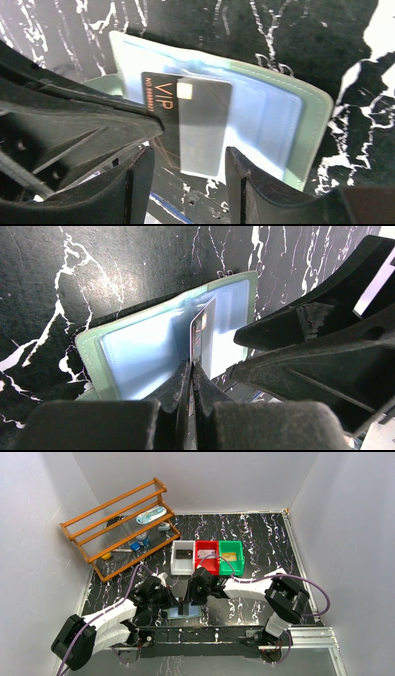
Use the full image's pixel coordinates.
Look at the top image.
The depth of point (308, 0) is 10.5 centimetres.
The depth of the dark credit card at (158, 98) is 15.7 centimetres.
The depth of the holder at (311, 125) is 12.5 centimetres.
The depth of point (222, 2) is 13.0 centimetres.
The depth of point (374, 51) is 9.9 centimetres.
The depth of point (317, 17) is 10.6 centimetres.
